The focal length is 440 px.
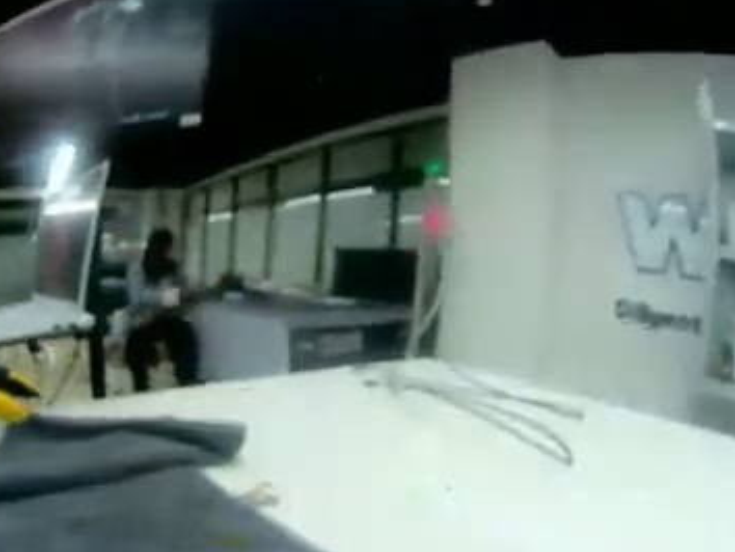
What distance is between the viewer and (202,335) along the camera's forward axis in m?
2.882

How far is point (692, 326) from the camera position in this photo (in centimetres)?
195.2

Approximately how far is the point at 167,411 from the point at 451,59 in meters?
3.178

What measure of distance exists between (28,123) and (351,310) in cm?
210.6

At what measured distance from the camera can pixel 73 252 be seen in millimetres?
604

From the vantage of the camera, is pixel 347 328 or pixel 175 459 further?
pixel 347 328

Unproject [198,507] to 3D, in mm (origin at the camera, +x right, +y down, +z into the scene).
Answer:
(-144, 192, 315)

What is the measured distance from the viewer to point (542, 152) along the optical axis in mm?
2507

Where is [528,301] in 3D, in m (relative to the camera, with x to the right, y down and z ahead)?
(0.978, 0.126, 2.562)

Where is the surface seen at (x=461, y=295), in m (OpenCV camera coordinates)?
(0.622, 0.117, 2.866)

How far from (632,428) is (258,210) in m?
5.460

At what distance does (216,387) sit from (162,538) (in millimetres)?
462

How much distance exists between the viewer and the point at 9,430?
37.8 centimetres

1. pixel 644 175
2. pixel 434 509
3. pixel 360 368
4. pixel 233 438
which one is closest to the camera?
pixel 434 509

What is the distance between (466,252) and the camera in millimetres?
2855

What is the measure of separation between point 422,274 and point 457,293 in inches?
10.44

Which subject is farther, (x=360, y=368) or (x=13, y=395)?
(x=360, y=368)

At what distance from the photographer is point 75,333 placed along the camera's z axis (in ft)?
1.823

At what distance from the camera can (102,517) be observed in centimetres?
27.0

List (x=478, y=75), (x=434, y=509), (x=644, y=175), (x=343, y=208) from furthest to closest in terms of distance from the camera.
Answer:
(x=343, y=208) → (x=478, y=75) → (x=644, y=175) → (x=434, y=509)

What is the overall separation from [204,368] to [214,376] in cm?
14.6

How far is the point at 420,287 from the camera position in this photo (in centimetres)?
289.9

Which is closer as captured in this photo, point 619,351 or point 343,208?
point 619,351
